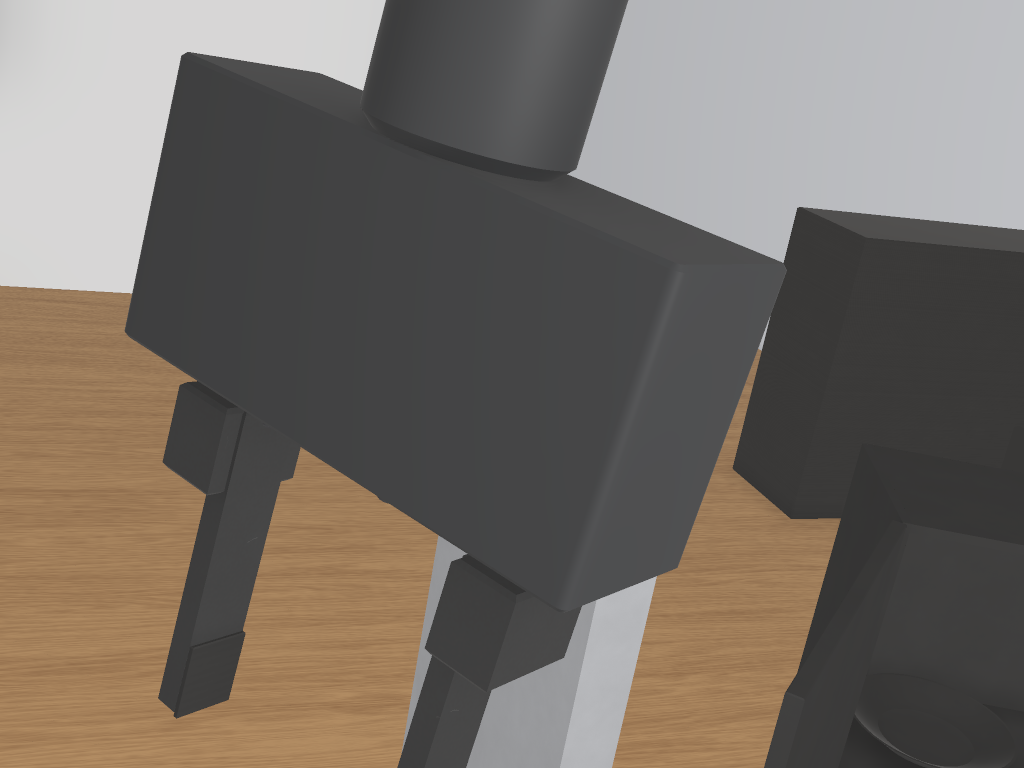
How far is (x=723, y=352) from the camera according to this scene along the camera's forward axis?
22.6cm

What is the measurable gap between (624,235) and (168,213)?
0.110 meters

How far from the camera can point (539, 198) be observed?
0.729 ft

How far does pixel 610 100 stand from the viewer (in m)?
5.267

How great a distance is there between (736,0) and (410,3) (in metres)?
4.793

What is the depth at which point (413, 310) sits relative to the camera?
0.234 meters

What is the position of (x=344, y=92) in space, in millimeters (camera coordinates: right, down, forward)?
(-36, -63, 278)

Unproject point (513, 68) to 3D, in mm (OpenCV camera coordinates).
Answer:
(0, -55, 224)

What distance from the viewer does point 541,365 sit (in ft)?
0.715

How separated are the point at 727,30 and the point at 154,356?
247.7 cm

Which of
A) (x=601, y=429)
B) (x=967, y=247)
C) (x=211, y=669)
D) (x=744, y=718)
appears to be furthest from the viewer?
(x=967, y=247)

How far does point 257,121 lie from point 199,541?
0.099 m

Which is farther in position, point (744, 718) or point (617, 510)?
point (744, 718)

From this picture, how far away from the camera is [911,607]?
1435 millimetres

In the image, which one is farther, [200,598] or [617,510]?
[200,598]

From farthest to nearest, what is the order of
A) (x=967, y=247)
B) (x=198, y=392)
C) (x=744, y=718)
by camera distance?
(x=967, y=247) → (x=744, y=718) → (x=198, y=392)

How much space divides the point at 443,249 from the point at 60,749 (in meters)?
1.988

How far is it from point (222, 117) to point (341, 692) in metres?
2.111

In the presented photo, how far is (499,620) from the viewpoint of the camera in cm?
23.8

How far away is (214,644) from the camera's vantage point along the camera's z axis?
30.4 cm

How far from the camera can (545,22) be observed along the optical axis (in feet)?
0.731

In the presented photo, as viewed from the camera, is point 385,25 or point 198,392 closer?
point 385,25

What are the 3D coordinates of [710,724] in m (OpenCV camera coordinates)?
(0.367, 0.630, 2.376)
